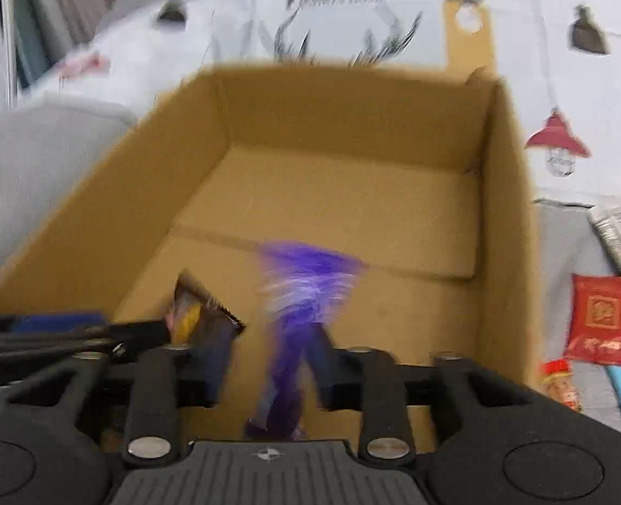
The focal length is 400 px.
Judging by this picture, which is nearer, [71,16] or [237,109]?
[237,109]

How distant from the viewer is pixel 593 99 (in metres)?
0.35

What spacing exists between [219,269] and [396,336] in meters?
0.15

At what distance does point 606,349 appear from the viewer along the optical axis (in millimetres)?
234

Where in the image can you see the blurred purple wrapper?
(298, 322)

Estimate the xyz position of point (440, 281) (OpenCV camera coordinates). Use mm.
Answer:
(95, 21, 284)

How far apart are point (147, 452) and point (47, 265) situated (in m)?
0.24

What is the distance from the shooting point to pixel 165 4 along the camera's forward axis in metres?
0.48

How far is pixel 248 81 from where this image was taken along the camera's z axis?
358 millimetres

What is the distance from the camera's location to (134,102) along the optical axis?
35.5cm

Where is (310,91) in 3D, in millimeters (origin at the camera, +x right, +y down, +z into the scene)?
(2, -147, 348)

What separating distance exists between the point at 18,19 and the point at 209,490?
86.1cm

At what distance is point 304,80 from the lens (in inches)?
13.43

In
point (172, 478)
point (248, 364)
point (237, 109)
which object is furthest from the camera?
point (237, 109)

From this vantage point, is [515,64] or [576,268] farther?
[515,64]

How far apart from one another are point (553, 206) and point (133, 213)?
1.249ft

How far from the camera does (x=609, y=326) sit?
0.795 ft

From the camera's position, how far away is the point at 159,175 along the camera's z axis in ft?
1.09
